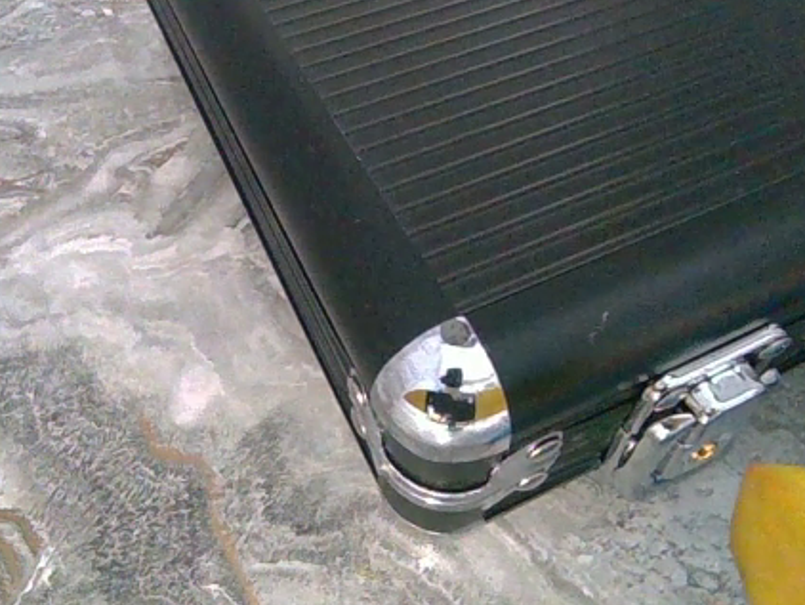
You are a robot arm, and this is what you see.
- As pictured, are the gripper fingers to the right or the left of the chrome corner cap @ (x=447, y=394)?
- left
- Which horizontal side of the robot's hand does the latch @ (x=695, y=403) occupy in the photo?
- right
